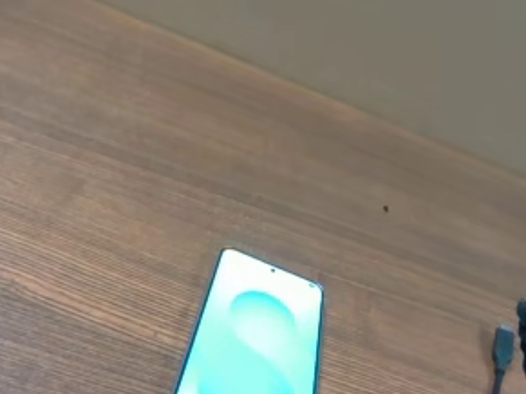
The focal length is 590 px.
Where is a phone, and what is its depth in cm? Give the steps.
Position in the image: (248, 382)
Opposite edges: (192, 342), (316, 383)
Size in pixels = sqrt((316 - 192)**2 + (383 - 342)**2) = 131 px
Real size ~ 6.8 cm
Distance from the camera = focal length * real size / size in pixels = 590 * 6.8 / 131 = 30.6 cm
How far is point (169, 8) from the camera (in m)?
0.61
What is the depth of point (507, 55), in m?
0.60
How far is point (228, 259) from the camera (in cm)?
35.8
